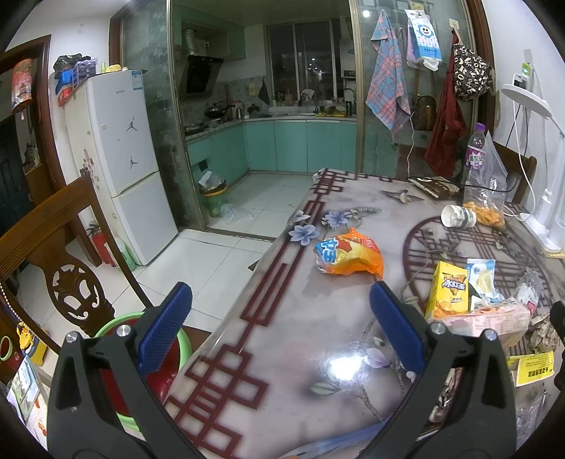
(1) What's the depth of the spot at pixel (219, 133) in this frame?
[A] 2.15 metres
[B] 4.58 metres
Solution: [A] 2.15 metres
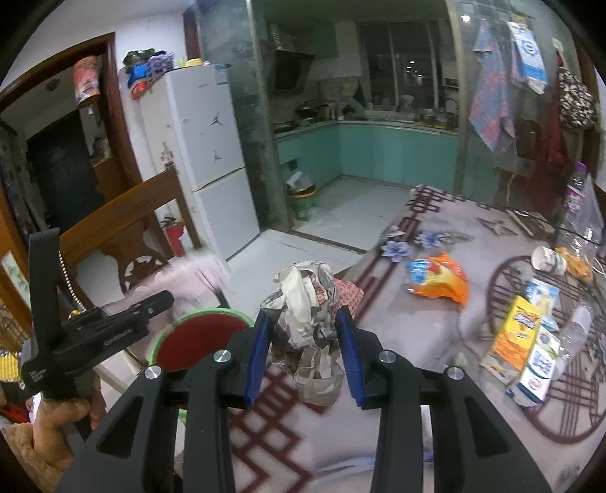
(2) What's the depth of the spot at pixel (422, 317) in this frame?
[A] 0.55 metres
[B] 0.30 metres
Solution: [B] 0.30 metres
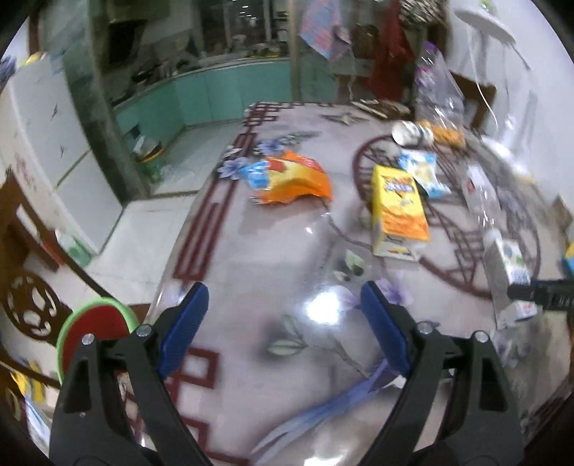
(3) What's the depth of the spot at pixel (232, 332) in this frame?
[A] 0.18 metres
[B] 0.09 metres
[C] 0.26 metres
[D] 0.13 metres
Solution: [A] 0.18 metres
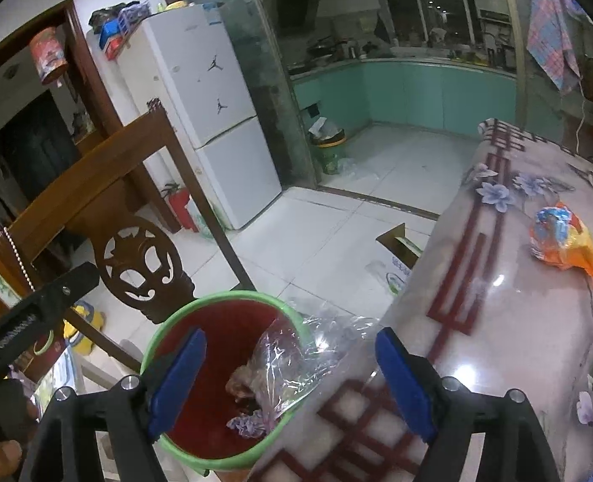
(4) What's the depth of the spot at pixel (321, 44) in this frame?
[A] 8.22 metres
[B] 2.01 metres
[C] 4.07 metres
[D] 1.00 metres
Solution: [B] 2.01 metres
